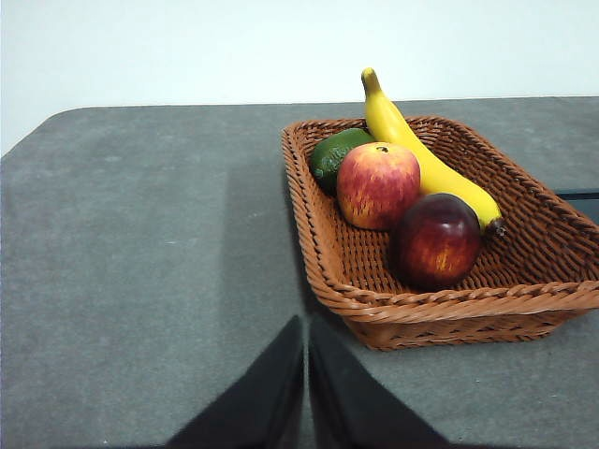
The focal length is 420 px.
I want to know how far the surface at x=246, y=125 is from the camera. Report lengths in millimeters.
626 millimeters
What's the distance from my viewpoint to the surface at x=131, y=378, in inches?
9.8 inches
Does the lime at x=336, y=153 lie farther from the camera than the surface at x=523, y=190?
yes
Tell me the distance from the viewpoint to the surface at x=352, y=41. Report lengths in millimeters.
687 millimeters
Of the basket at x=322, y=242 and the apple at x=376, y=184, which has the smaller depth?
the basket
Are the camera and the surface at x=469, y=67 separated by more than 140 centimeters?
no
